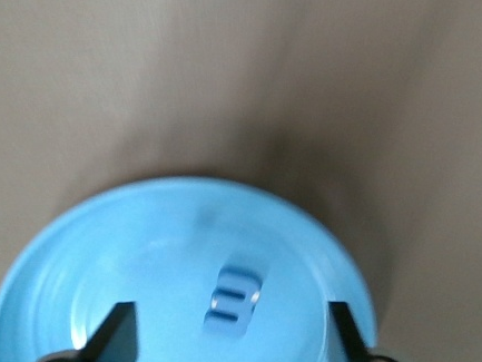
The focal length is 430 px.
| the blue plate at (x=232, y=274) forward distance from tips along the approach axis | 6.5 cm |
